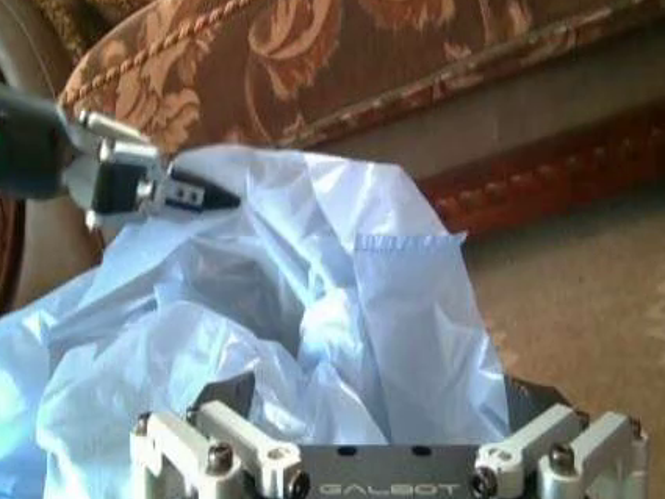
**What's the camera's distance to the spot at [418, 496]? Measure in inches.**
5.1in

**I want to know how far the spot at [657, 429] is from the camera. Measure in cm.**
49.6cm

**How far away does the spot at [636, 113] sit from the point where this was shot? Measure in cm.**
72.8cm

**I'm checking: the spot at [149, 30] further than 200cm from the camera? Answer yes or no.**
no

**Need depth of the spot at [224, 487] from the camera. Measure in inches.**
5.1in

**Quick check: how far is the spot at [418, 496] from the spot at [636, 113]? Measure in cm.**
76.1cm

